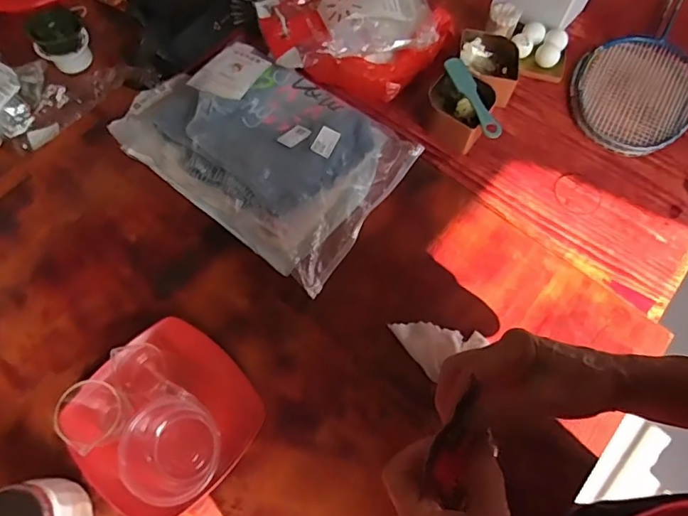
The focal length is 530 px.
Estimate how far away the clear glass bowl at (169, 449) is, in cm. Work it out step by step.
Edges: (168, 394), (168, 507)
Physical span ≈ 13.2 cm
Span in the image = 507 - 394 = 113 px
Depth = focal length × physical span / span in the image = 530 × 13.2 / 113 = 61.9 cm
